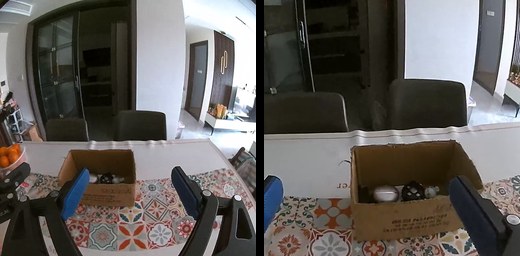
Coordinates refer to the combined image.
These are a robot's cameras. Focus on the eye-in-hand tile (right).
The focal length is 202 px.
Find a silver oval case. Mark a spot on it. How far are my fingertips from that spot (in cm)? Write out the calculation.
Where the fingertips would meet: at (365, 172), depth ≈ 13.1 cm
Silver oval case: at (384, 194), depth ≈ 42.9 cm
Forward = object depth - fingertip depth = 42.9 - 13.1 = 29.8 cm
Right of the fingertips ≈ 4.1 cm
Down from the fingertips ≈ 13.0 cm
Total distance = sqrt(forward^2 + right^2 + down^2) = sqrt(29.8^2 + 4.1^2 + 13.0^2) = 32.8 cm
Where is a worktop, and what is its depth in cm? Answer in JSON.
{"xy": [315, 159], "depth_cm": 61.0}
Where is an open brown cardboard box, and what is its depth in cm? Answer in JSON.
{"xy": [406, 220], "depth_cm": 32.0}
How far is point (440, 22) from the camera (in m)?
1.272
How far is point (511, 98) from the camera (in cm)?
219.0
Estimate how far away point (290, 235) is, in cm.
38.0
